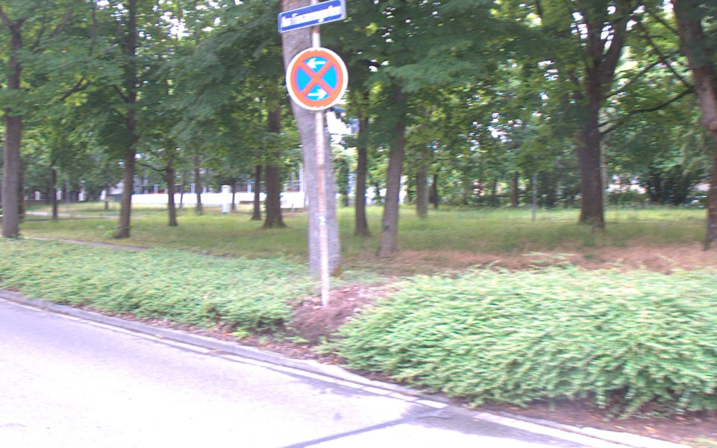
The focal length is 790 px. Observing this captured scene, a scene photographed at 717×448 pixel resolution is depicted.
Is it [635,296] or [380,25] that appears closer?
[635,296]

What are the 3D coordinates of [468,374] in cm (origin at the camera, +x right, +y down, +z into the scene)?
(85, 111, 619)

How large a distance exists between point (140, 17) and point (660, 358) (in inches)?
984

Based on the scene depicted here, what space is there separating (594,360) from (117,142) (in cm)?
2146

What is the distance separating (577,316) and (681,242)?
11.7 meters

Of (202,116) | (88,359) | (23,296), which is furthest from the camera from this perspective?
(202,116)

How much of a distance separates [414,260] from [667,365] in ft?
34.9

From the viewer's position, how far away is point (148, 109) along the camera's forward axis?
74.9 ft

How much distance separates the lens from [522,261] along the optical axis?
14.5 meters

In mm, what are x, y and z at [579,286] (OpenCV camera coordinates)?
(1790, 484, 6430)

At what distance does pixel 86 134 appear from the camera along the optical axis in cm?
2510

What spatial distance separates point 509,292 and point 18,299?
29.9 feet

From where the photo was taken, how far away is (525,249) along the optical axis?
1702 centimetres

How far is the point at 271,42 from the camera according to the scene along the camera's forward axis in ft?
52.3

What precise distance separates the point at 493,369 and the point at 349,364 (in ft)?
5.59

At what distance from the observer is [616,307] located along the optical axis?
5.70 metres

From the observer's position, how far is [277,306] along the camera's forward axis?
27.2 ft

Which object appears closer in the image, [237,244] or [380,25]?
[380,25]

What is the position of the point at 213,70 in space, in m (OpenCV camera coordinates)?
(-2.98, -2.99, 16.13)

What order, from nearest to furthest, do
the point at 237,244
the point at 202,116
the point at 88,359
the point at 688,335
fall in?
1. the point at 688,335
2. the point at 88,359
3. the point at 202,116
4. the point at 237,244

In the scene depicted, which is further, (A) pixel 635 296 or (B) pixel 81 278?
(B) pixel 81 278

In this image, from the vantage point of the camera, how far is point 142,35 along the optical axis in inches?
1132

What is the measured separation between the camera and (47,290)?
482 inches
